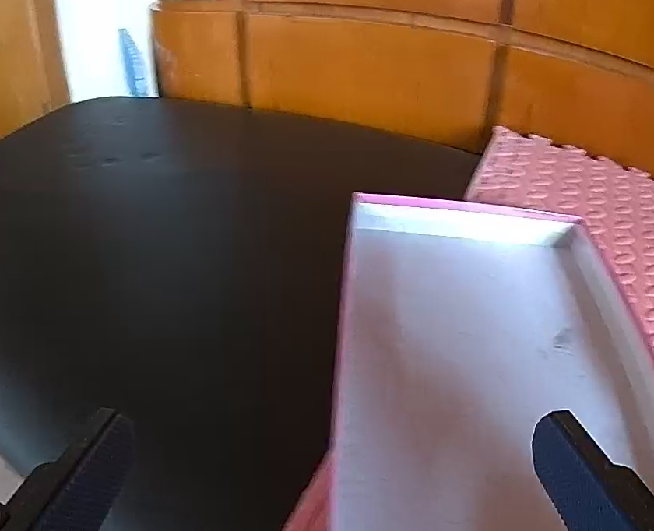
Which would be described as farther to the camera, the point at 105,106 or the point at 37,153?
the point at 105,106

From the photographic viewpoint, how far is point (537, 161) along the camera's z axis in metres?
0.495

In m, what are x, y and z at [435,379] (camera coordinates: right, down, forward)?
(0.060, 0.064, 0.257)

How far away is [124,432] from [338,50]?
62.2 cm

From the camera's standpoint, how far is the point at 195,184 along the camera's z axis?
1.694 ft

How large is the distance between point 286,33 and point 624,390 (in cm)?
61.8

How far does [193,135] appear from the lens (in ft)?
2.080

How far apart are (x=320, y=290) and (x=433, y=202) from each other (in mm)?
108

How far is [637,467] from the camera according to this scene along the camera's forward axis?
0.206 m

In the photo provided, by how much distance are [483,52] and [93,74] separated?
5.163 feet

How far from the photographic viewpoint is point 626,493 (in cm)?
6.9

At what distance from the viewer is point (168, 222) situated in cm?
45.5

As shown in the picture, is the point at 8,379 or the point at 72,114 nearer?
the point at 8,379

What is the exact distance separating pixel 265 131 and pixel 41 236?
331 millimetres

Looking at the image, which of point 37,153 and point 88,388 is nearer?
point 88,388

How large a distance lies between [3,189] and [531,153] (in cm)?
67.7

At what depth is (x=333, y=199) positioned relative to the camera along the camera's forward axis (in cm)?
47.9

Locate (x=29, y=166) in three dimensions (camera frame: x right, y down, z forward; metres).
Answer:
(-0.434, -0.145, 0.590)

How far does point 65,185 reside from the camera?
1.744ft

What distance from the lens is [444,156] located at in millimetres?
565

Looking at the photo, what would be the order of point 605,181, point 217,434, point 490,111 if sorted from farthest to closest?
1. point 490,111
2. point 605,181
3. point 217,434

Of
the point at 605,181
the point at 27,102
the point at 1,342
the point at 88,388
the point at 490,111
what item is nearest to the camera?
the point at 88,388

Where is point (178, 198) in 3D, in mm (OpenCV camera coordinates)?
(-158, -72, 492)
